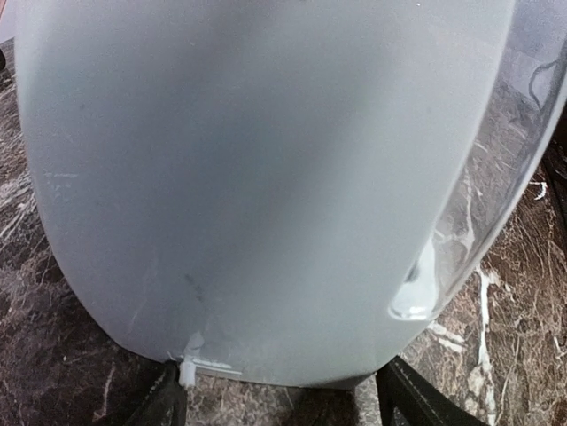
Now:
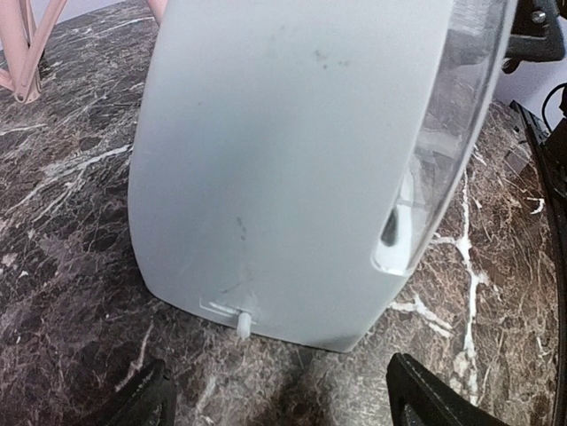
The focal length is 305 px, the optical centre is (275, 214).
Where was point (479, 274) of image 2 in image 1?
[489, 274]
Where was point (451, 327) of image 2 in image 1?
[463, 340]
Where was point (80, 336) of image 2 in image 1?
[38, 382]
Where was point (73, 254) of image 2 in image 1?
[26, 286]
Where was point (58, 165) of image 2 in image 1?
[11, 185]
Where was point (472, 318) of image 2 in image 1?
[485, 326]
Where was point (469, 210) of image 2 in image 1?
[471, 201]
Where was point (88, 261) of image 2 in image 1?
[41, 294]
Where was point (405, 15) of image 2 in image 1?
moved
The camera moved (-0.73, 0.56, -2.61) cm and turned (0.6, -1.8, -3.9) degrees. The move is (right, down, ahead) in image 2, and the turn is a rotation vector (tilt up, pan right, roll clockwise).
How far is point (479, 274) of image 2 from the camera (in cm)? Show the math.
Match in image 1: (489, 274)
Lens distortion: too large to triangulate
Depth ≈ 16.9 cm
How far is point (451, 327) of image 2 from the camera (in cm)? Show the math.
Match in image 1: (463, 340)
Lens distortion: too large to triangulate
Depth ≈ 14.3 cm
